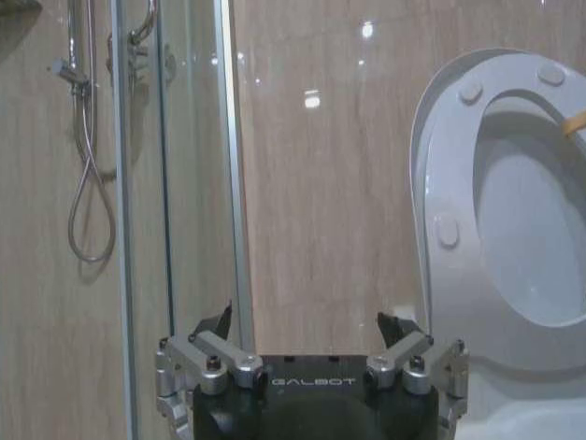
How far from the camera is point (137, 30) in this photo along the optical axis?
47.8 cm

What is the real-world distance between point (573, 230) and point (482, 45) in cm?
49.3

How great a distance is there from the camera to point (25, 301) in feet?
3.119

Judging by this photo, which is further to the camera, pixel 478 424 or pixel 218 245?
pixel 218 245

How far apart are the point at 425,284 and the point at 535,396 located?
0.193m

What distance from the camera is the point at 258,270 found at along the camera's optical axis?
0.845m

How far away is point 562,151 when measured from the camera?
20.97 inches

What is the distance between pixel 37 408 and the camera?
0.898 m

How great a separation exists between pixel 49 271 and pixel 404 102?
3.779ft

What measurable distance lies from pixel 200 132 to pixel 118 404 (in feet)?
2.135

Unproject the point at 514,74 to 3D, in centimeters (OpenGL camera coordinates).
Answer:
(39.5, 19.5, -53.9)

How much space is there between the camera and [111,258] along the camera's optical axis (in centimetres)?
93.3

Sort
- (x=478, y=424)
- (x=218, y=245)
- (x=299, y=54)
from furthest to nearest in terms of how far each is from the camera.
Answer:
(x=299, y=54)
(x=218, y=245)
(x=478, y=424)

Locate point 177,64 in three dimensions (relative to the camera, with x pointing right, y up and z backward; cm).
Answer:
(-22.7, 22.6, -59.2)

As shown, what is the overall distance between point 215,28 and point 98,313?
73.5 centimetres

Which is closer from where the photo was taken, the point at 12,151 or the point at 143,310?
the point at 143,310

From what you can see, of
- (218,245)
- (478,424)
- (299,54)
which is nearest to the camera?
(478,424)

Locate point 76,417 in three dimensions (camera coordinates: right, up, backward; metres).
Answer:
(-0.639, -0.436, -0.884)

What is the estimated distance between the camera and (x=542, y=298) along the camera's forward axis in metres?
0.525

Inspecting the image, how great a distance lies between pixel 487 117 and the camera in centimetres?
56.4

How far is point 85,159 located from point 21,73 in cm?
36.5

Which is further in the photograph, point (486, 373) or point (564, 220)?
point (564, 220)

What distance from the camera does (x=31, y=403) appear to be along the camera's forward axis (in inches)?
35.39
